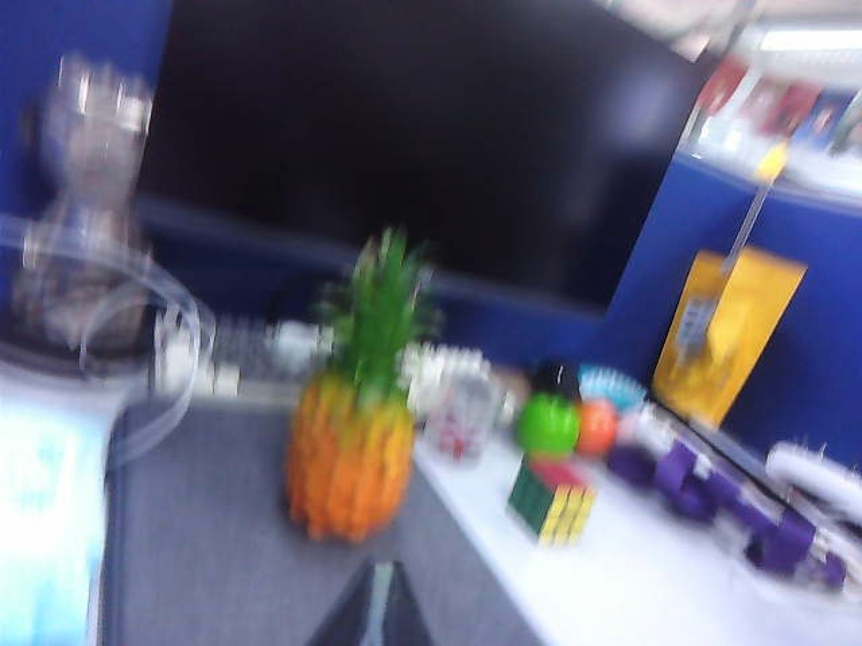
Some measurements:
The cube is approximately 0.076 m in width.
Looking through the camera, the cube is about 0.583 m away.
